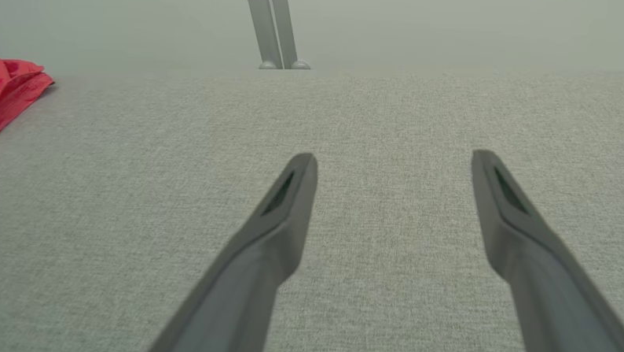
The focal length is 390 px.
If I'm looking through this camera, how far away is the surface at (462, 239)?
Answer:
22.8 centimeters
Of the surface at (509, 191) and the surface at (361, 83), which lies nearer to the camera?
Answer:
the surface at (509, 191)
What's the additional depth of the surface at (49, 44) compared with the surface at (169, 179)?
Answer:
59.0 centimeters
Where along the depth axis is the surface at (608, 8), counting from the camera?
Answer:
60.9 centimeters
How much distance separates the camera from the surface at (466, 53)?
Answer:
72.1 centimeters
